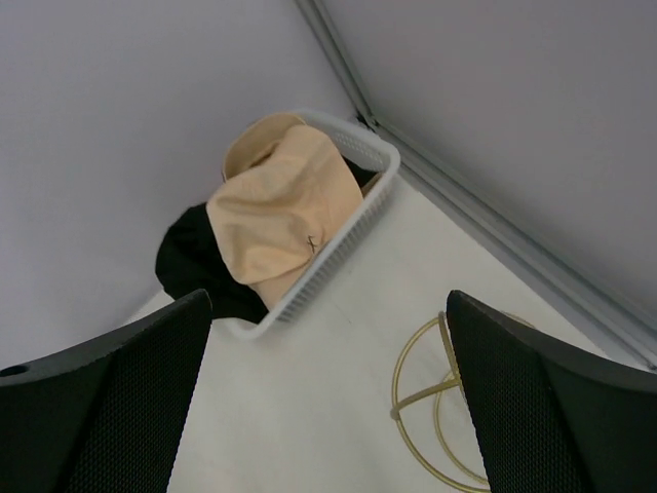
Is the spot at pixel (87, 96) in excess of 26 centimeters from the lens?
Yes.
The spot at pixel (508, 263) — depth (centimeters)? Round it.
54 centimeters.
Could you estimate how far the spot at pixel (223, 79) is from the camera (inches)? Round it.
24 inches.
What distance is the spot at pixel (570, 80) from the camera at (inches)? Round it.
12 inches.
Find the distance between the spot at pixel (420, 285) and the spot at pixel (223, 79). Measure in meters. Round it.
0.43 meters.
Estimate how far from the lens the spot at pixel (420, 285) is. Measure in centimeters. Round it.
57 centimeters.
